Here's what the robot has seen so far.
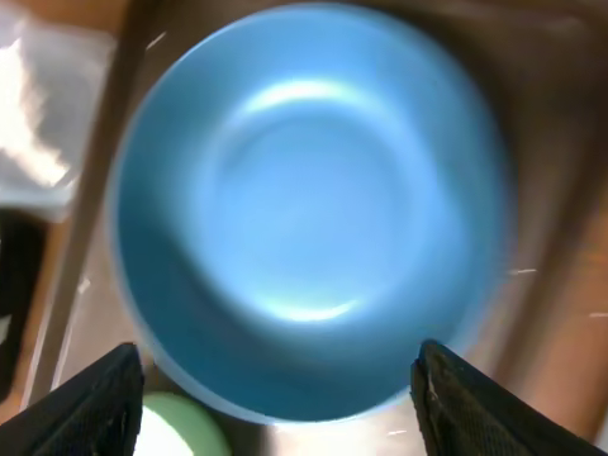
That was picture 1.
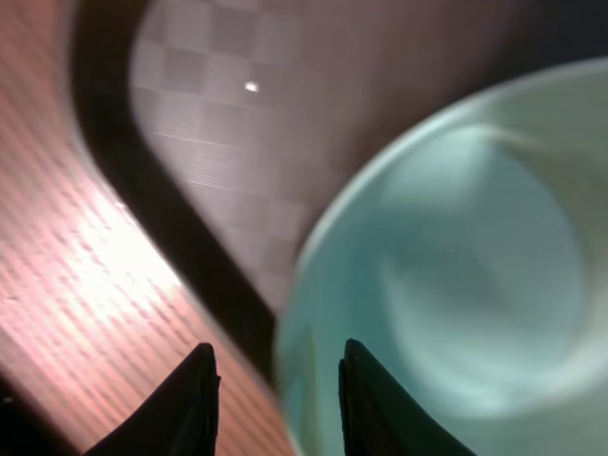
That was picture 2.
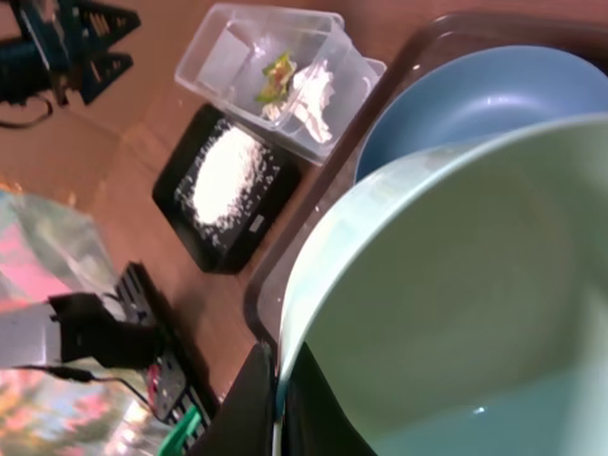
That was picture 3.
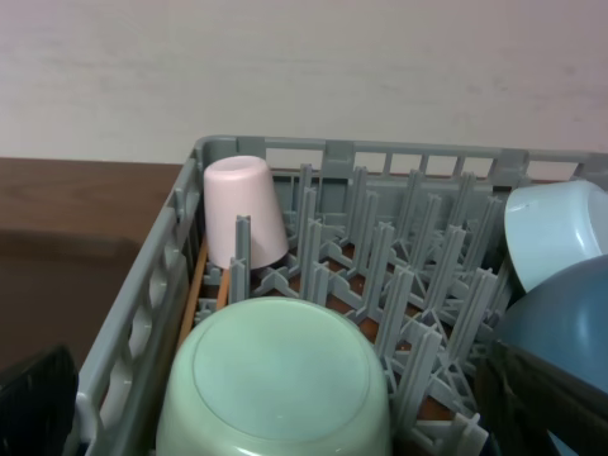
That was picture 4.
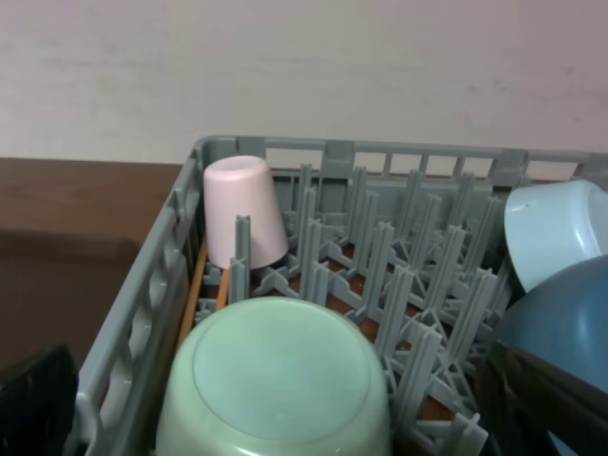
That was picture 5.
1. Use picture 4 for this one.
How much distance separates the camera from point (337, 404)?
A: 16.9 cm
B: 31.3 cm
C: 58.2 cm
A
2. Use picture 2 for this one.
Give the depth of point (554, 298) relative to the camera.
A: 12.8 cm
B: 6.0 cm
A
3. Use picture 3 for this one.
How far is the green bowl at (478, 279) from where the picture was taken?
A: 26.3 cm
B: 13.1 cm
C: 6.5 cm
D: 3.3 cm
B
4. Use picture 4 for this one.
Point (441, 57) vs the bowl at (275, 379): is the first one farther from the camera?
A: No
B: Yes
B
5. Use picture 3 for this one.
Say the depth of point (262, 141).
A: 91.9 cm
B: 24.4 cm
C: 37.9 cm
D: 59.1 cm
D
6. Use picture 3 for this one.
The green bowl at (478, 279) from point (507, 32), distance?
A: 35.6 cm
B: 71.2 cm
A
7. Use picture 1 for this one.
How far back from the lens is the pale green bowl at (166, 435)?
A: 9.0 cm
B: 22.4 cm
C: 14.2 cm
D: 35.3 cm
B
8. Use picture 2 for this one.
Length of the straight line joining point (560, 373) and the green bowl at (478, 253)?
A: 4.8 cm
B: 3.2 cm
A
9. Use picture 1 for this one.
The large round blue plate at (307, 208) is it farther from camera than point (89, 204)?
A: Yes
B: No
B
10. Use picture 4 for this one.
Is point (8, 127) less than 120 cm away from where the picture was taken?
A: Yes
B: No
A
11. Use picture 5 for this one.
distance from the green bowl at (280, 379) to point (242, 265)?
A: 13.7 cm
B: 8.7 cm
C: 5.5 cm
A
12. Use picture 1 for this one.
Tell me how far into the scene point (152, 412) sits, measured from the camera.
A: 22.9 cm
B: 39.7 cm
A
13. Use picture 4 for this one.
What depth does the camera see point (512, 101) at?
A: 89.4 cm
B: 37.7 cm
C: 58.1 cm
C
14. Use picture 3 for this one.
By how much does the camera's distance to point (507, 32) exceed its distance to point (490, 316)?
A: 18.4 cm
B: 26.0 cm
B
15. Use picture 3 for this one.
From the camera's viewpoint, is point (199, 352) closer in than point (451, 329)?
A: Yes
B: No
B
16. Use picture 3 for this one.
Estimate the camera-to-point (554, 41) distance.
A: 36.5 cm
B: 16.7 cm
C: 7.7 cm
A
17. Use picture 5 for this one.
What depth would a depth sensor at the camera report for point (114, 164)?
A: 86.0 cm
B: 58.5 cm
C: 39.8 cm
B
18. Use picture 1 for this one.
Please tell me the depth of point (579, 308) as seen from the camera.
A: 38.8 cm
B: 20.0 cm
B
